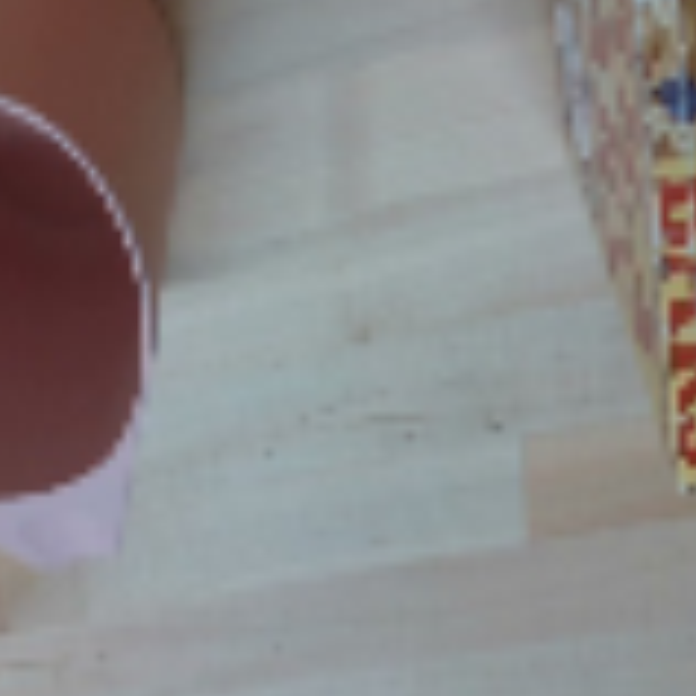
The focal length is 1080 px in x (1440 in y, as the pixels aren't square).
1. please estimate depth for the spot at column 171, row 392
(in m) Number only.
0.376
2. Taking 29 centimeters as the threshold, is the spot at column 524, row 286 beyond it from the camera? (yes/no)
Yes
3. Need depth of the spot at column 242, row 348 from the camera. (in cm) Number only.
37.2
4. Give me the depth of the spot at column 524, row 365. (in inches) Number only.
15.0
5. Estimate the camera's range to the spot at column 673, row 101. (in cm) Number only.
21.7
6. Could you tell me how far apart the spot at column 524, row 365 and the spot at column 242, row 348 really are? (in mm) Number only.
98
